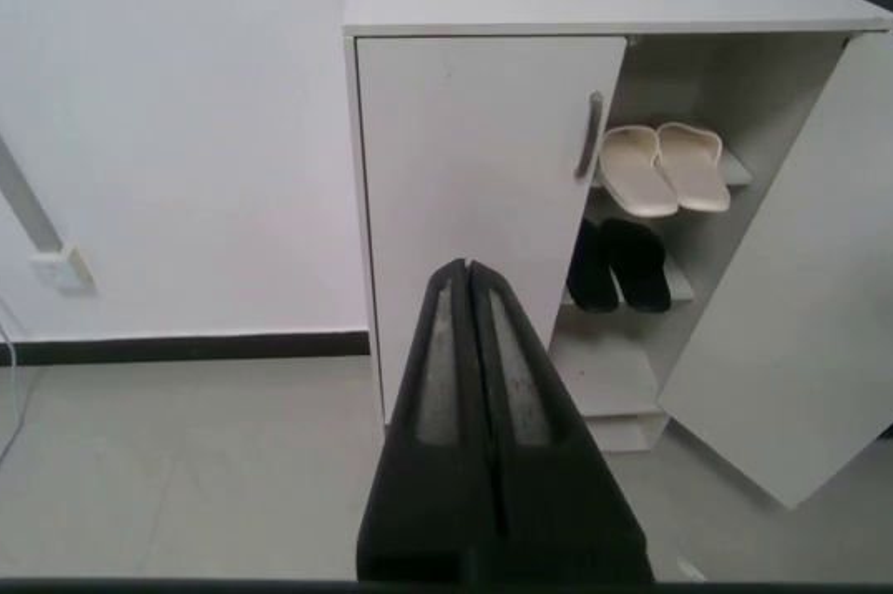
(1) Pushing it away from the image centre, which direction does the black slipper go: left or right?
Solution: Right.
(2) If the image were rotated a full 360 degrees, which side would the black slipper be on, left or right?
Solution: Right.
